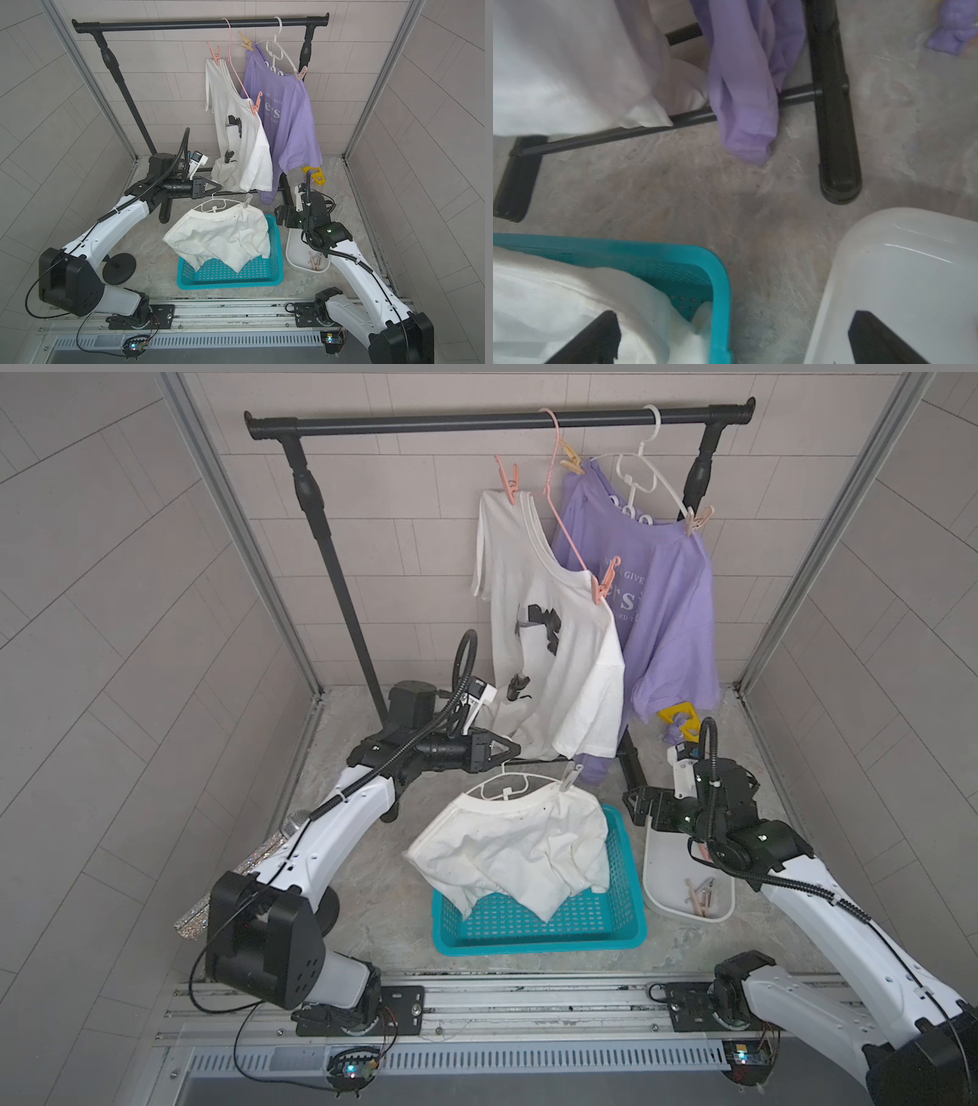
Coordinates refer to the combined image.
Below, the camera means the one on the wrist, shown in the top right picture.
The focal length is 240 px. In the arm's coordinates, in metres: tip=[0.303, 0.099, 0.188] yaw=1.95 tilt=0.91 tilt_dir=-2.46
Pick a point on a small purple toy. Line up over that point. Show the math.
Small purple toy: pixel (958, 19)
Spot straight below the gripper: (795, 302)
Offset right in the image ≈ 0.180 m
Offset up in the image ≈ 0.237 m
Image right, in the arm's axes = (cos(yaw), sin(yaw)) = (cos(1.95), sin(1.95)) = (-0.370, 0.929)
Image up, in the arm's axes = (-sin(yaw), cos(yaw)) = (-0.929, -0.370)
Move = offset right · image right + offset up · image up = 0.180 · (-0.370, 0.929) + 0.237 · (-0.929, -0.370) = (-0.287, 0.080) m
Goal = tip + move = (0.303, 0.099) + (-0.287, 0.080) = (0.016, 0.179) m
Length of the move = √((-0.287)² + 0.080²) = 0.298 m
Lined up already (within 0.02 m)? 0.298 ≥ 0.02, so no
